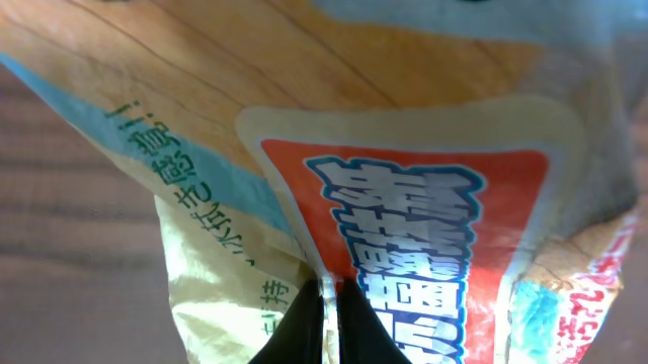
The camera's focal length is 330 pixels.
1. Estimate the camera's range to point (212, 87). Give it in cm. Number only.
9.3
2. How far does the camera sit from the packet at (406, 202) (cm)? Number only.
9.9
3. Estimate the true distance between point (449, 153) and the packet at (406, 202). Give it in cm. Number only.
2.0
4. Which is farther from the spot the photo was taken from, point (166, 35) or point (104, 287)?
point (104, 287)
